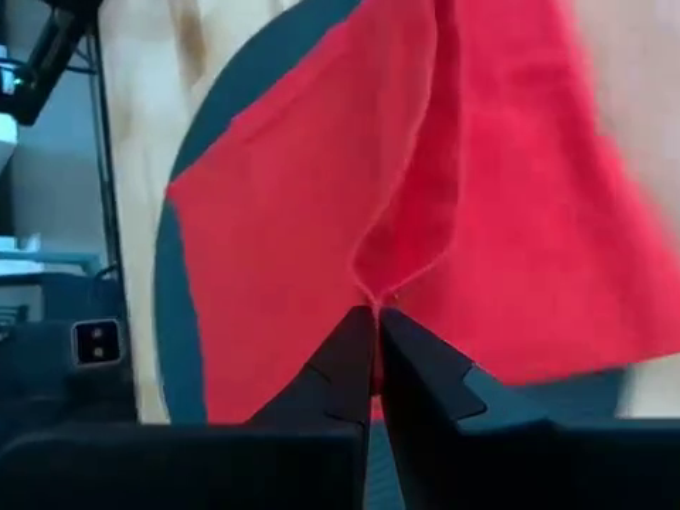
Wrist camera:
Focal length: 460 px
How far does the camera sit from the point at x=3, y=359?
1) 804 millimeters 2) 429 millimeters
1

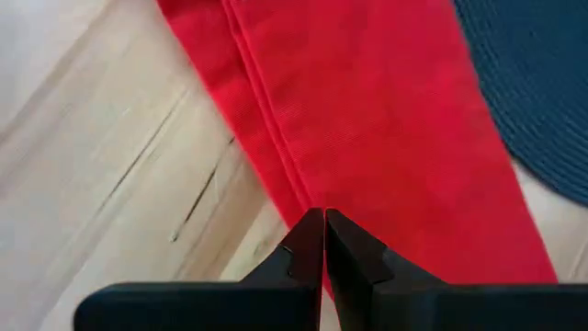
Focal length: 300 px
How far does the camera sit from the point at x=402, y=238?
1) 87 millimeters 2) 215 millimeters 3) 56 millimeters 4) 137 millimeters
4

